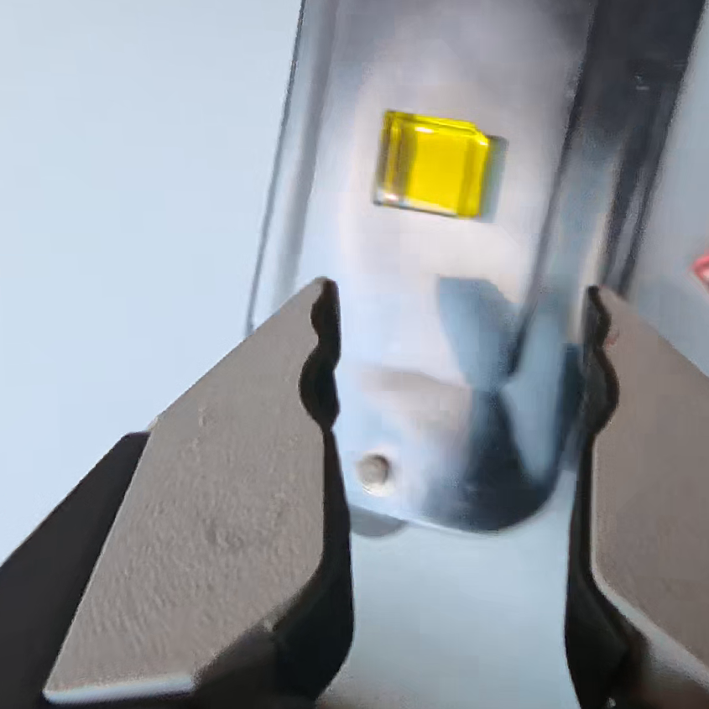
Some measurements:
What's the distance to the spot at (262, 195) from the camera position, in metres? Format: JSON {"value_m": 0.229}
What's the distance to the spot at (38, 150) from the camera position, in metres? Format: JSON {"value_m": 0.258}
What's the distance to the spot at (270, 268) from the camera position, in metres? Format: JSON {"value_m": 0.227}
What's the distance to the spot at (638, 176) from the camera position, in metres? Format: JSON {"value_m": 0.183}
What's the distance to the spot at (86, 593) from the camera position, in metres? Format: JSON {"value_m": 0.077}
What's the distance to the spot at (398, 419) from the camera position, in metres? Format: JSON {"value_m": 0.213}
